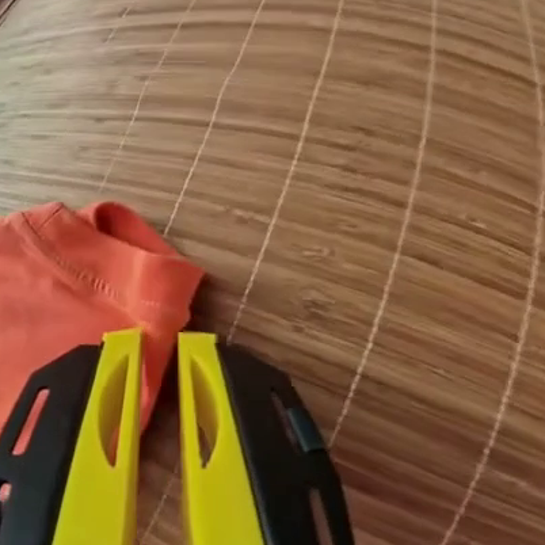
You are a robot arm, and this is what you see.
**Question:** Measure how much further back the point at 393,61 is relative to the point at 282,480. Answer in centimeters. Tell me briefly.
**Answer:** That's about 13.2 cm.

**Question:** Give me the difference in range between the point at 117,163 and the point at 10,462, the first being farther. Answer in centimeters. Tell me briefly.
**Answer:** Roughly 15.1 cm farther from the camera.

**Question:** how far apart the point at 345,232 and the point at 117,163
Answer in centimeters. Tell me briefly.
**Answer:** About 13.4 cm.

